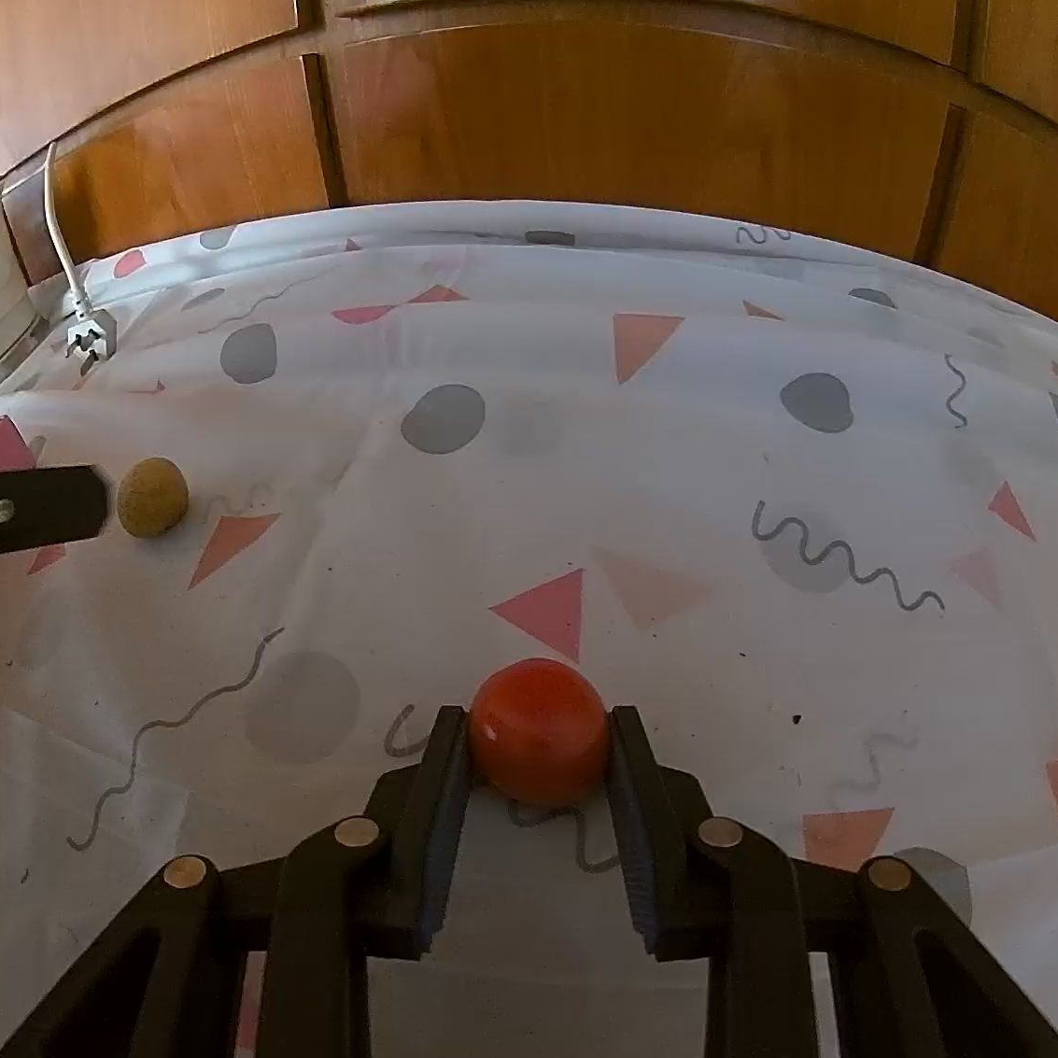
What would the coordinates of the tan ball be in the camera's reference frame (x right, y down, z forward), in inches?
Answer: -4.9, -1.0, 6.1
